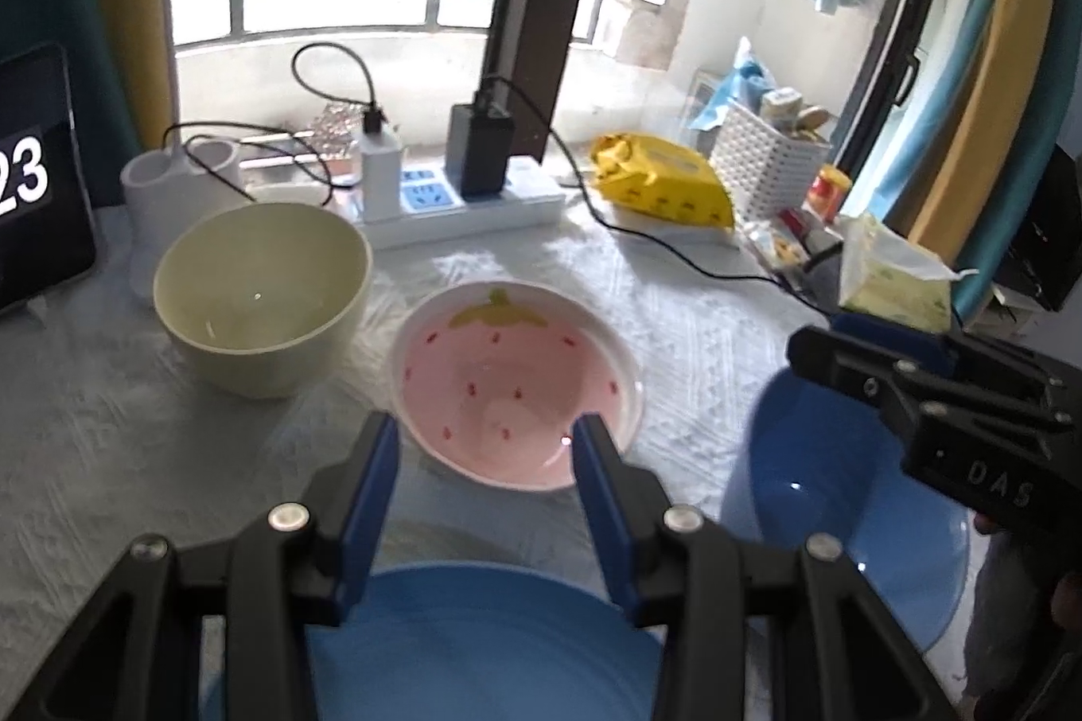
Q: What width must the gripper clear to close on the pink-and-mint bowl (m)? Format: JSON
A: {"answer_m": 0.119}
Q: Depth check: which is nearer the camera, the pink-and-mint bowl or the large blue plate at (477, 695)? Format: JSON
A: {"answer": "large blue plate"}
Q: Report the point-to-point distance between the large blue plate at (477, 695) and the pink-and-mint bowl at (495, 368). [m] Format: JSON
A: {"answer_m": 0.175}
